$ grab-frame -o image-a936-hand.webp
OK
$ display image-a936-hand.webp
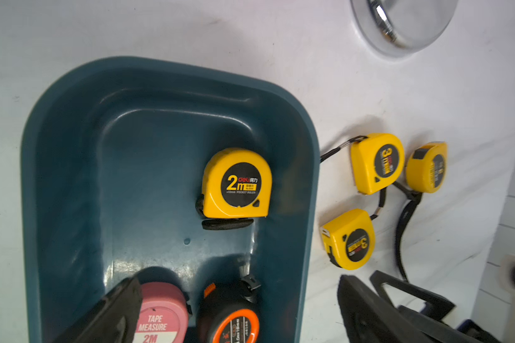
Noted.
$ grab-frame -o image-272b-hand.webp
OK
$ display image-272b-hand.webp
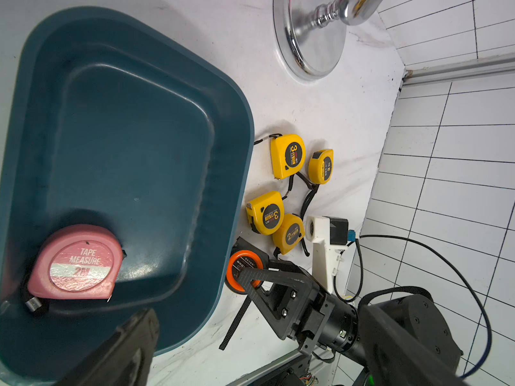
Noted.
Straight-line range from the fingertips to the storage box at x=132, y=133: 18.7 centimetres.
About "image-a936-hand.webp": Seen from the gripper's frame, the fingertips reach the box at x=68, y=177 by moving 9.5 centimetres to the left, 2.6 centimetres up and 4.4 centimetres forward.
